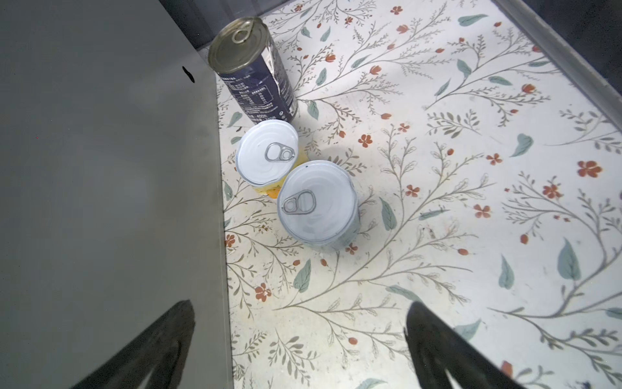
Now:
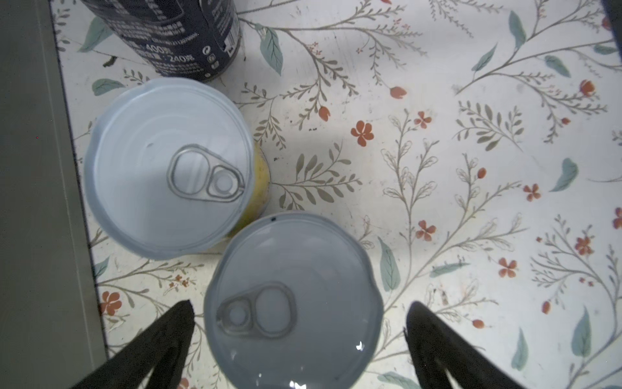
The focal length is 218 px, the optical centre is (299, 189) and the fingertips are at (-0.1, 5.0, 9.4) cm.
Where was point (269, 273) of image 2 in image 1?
[303, 187]
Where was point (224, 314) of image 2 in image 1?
[285, 205]
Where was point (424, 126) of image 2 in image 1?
[405, 131]
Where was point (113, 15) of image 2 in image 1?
[248, 105]
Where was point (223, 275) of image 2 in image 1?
[284, 189]
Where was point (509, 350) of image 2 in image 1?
[495, 272]
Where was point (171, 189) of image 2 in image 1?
[266, 158]
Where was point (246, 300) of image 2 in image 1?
[294, 198]
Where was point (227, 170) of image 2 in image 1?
[288, 149]
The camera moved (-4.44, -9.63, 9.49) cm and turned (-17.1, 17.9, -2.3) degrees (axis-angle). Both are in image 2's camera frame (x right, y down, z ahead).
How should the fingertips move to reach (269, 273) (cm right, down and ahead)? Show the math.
In image 1: (303, 187)
Lens distortion: small
Without the rotation = (303, 187) rotated by (17.1, -17.9, 2.3) degrees = (232, 116)
Disparity in y = 116 - 273 = -157 px
Pixels from centre = 116 - 189 = -73 px
Depth = (focal length × move down - pixels from centre × move ahead) / disparity = (218 × (-9.63) - (-73) × 9.49) / (-157) = (-2099.34 - (-692.77)) / (-157) = -1406.57 / (-157) = 9.0 cm
Right of the camera ≈ -1.3 cm
Down from the camera ≈ 3.2 cm
From the fingertips = (right, down, depth) - fingertips = (-1.3, 3.2, 9.0) - (-0.1, 5.0, 9.4) = (-1.2, -1.8, -0.4) cm
Between the fingers? no
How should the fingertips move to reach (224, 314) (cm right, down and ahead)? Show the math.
In image 1: (285, 205)
Lens distortion: small
Without the rotation = (285, 205) rotated by (17.1, -17.9, 2.3) degrees = (212, 135)
Disparity in y = 135 - 314 = -179 px
Pixels from centre = 135 - 189 = -54 px
Depth = (focal length × move down - pixels from centre × move ahead) / disparity = (218 × (-9.63) - (-54) × 9.49) / (-179) = (-2099.34 - (-512.46)) / (-179) = -1586.88 / (-179) = 8.9 cm
Right of the camera ≈ -3.0 cm
Down from the camera ≈ 4.8 cm
From the fingertips = (right, down, depth) - fingertips = (-3.0, 4.8, 8.9) - (-0.1, 5.0, 9.4) = (-2.9, -0.2, -0.5) cm
Between the fingers? maybe
